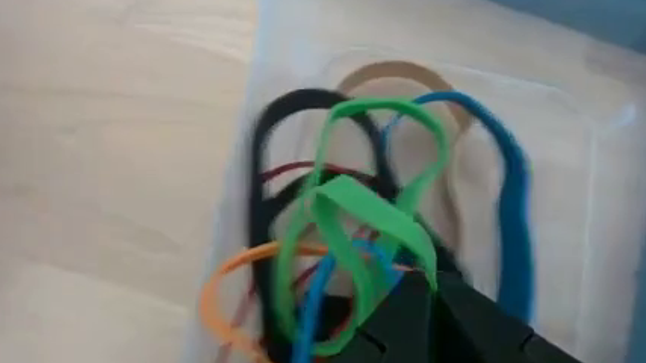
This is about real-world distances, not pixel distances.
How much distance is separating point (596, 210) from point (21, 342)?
0.213 m

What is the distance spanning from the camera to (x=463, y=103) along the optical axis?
0.564 ft

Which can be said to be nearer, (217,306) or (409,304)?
(409,304)

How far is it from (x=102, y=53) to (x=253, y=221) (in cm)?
10.5

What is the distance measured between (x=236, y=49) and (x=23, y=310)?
0.121 meters

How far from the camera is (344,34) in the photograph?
203 millimetres

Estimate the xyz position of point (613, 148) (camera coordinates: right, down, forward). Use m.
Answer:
(0.119, -0.014, 0.188)

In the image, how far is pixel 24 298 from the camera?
0.583 ft

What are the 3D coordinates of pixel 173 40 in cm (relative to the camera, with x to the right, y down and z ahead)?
(-5.8, -5.5, 20.3)

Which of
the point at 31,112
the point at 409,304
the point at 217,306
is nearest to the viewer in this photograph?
the point at 409,304

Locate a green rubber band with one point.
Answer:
(351, 207)

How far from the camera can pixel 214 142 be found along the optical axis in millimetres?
191

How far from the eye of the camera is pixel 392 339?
70mm

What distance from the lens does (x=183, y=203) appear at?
18.5 cm

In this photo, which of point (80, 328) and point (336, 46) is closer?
point (80, 328)

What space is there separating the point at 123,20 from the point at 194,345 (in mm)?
128

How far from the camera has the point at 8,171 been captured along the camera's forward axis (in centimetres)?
19.0

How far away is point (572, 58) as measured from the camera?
19.8 centimetres
